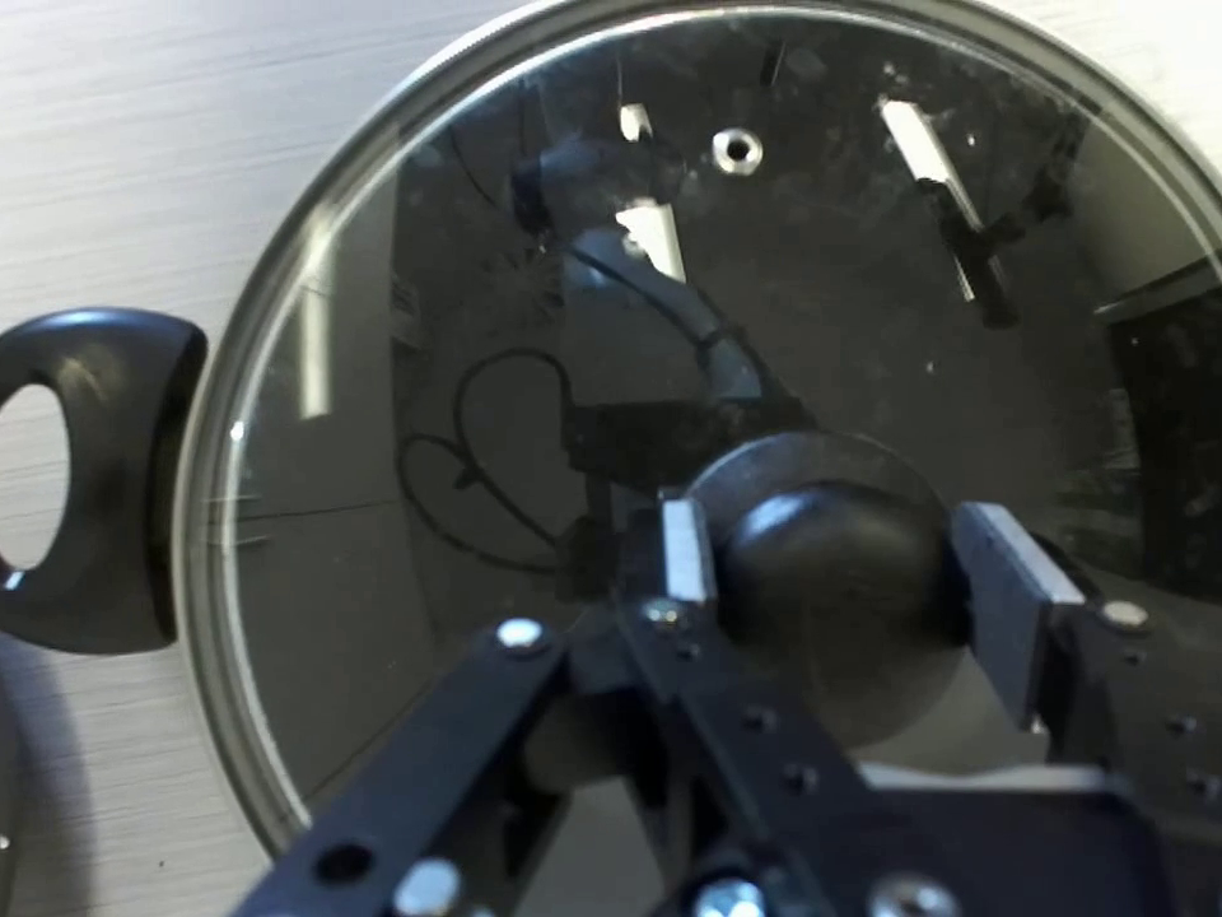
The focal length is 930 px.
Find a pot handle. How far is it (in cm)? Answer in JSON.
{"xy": [116, 358], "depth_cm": 21.9}
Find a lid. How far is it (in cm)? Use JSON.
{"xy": [693, 231], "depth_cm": 20.4}
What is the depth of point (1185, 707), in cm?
10.0
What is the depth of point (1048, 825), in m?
0.091
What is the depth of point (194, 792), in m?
0.321
